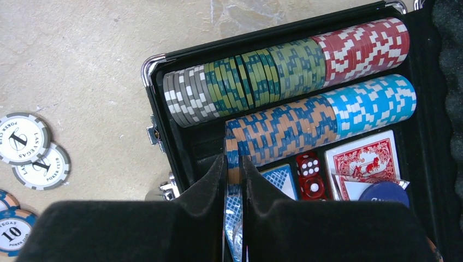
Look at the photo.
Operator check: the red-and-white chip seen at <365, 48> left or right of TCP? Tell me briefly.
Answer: Right, no doubt.
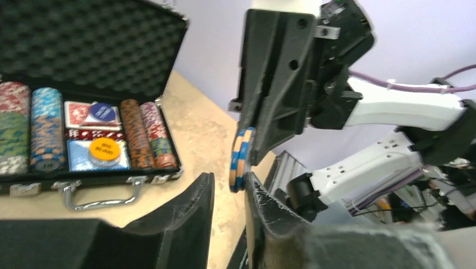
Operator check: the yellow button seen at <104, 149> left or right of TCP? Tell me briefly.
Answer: Left, no doubt.
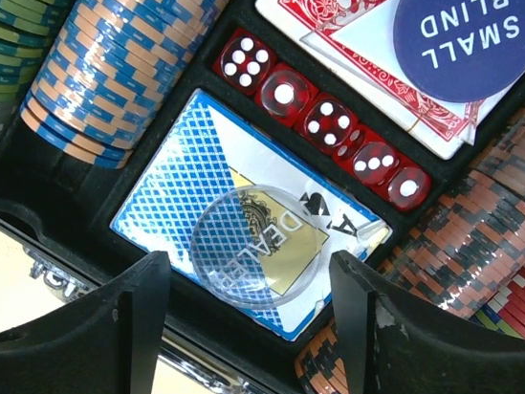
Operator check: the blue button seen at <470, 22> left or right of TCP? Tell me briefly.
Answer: Right, no doubt.
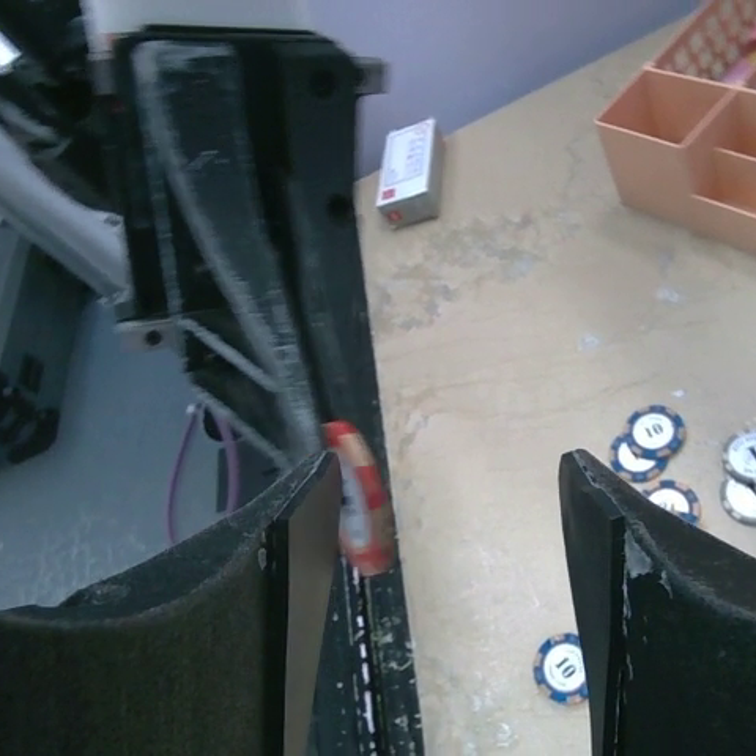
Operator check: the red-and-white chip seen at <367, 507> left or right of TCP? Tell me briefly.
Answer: Left, no doubt.
